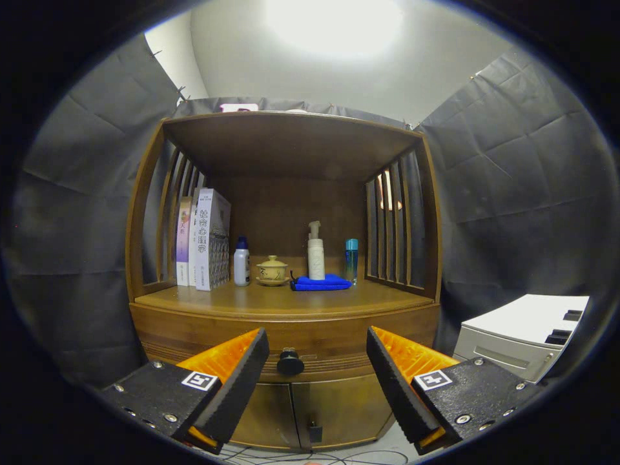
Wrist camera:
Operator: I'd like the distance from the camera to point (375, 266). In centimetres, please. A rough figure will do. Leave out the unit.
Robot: 60
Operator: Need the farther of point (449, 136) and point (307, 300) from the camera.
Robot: point (449, 136)
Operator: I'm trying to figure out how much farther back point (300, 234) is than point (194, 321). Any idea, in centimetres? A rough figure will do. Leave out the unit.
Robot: 38
